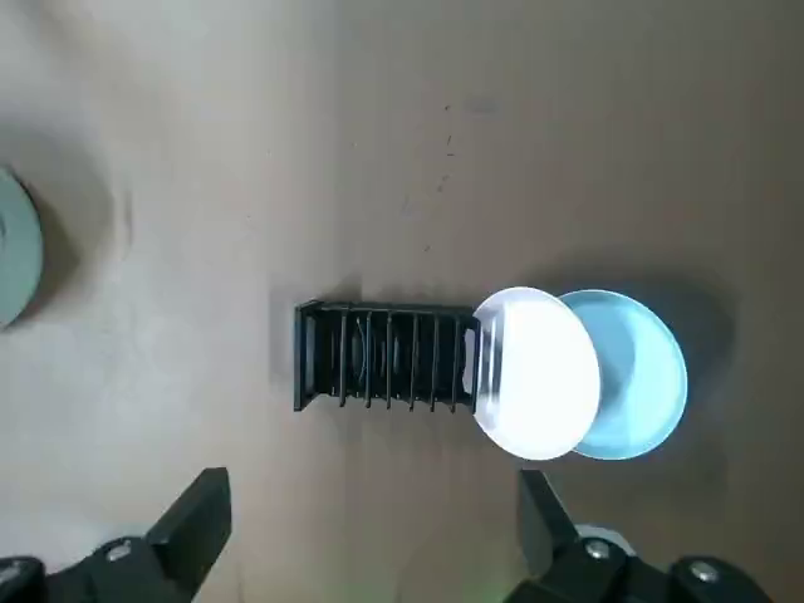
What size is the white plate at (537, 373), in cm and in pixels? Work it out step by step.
True size ≈ 17.9 cm
Edges: (537, 290), (537, 459)
Apparent size = 459 - 290 = 169 px
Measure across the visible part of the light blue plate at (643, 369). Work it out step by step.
True size ≈ 17.2 cm
Edges: (619, 294), (635, 457)
Apparent size = √((635 - 619)² + (457 - 294)²) = 164 px
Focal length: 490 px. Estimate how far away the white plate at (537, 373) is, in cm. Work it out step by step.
Depth = focal length · true size / apparent size = 490 · 17.9 / 169 = 51.9 cm
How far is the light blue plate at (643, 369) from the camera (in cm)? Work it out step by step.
Depth = focal length · true size / apparent size = 490 · 17.2 / 164 = 51.4 cm
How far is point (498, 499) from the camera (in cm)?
62.8
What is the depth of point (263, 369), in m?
0.627
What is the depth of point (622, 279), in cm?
59.2
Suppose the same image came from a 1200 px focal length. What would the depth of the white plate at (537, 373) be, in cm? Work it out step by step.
Depth = focal length · true size / apparent size = 1200 · 17.9 / 169 = 127.1 cm
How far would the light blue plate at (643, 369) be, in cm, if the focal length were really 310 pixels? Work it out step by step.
Depth = focal length · true size / apparent size = 310 · 17.2 / 164 = 32.5 cm
